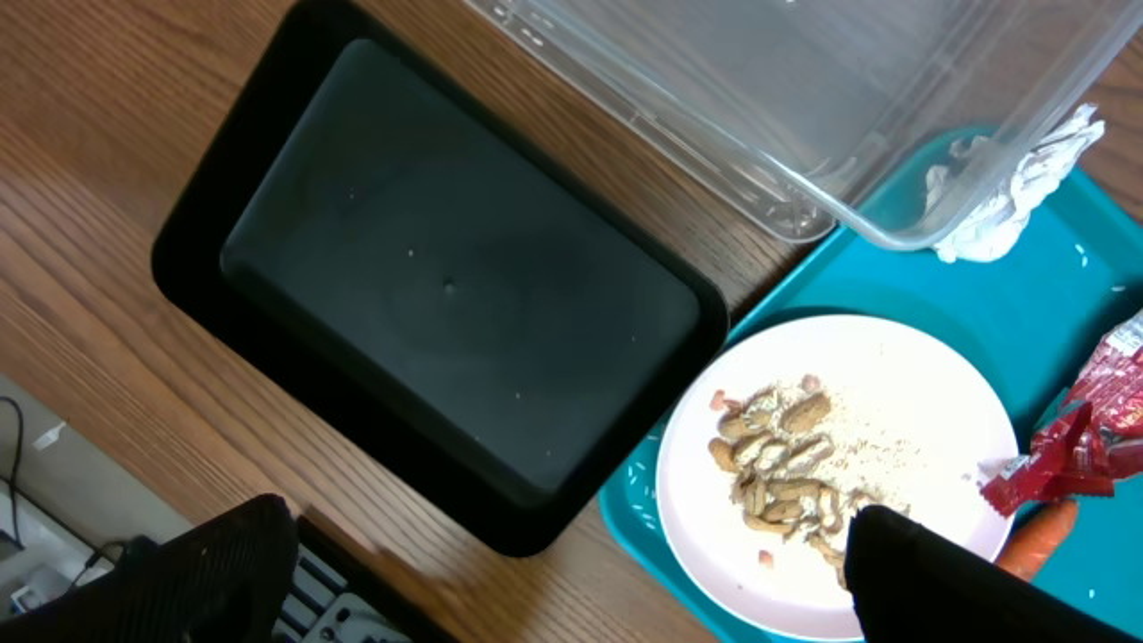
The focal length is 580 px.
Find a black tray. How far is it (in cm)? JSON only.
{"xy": [386, 249], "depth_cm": 33.5}
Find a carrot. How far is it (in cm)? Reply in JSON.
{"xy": [1042, 534], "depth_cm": 30.6}
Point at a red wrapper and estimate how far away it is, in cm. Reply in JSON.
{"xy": [1084, 454], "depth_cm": 29.1}
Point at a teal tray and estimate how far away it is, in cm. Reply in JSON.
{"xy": [1022, 311], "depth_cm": 30.3}
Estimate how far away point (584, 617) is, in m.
0.364
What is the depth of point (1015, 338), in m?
0.306
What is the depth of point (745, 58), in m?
0.299
